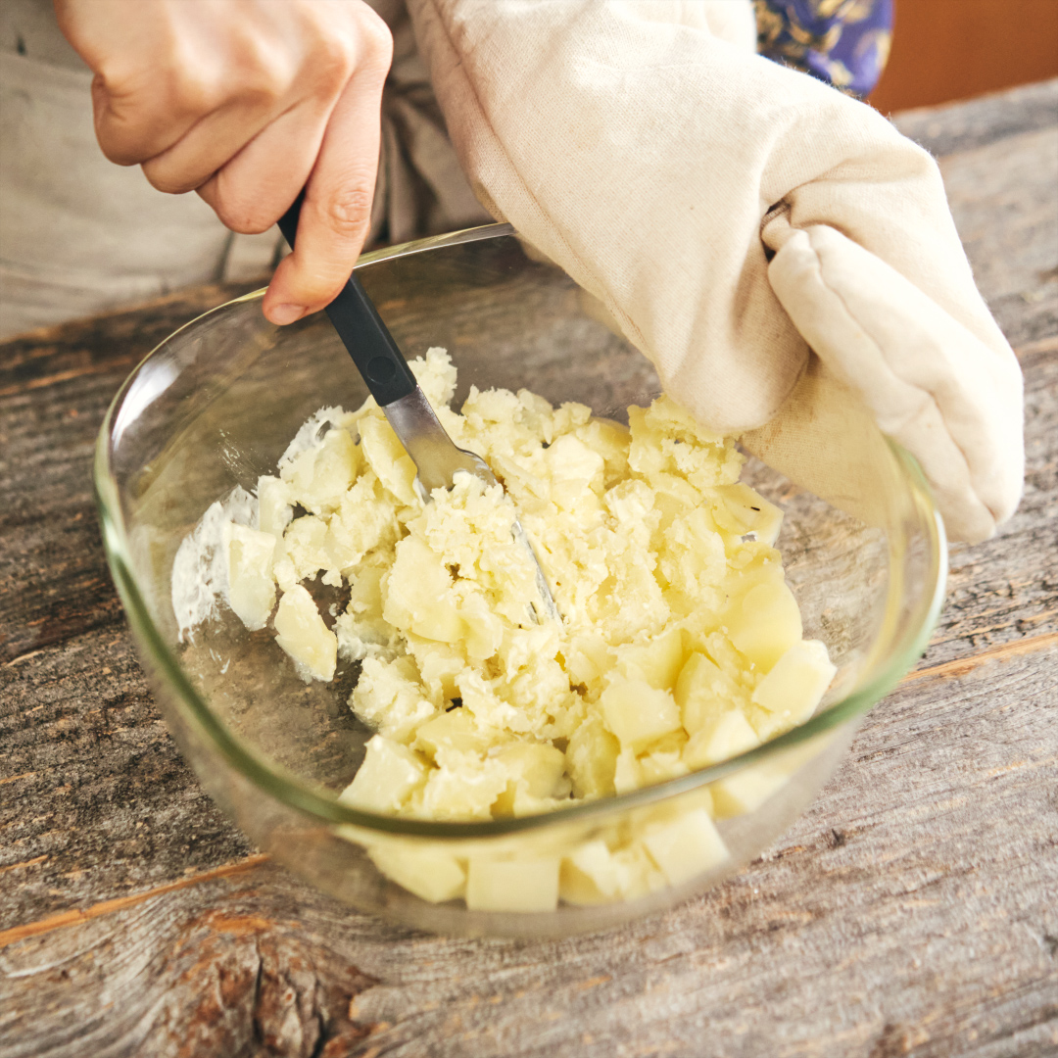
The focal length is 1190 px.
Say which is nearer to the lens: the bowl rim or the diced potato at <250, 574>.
That would be the bowl rim.
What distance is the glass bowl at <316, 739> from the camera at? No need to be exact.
It's about 36 cm away.
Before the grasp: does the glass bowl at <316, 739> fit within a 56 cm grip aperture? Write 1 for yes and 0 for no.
1
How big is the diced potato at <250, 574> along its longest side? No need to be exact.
It comes to about 3 cm.
